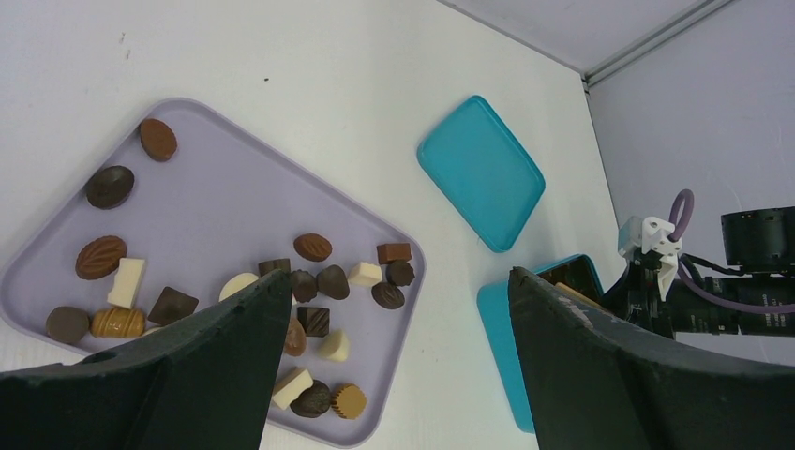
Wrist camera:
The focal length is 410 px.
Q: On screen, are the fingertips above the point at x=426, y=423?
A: yes
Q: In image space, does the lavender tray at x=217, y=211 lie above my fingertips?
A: yes
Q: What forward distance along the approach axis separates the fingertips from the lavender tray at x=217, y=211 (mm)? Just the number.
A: 156
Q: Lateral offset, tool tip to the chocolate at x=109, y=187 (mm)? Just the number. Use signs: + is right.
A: -216
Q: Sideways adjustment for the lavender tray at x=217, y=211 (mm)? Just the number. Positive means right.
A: -162
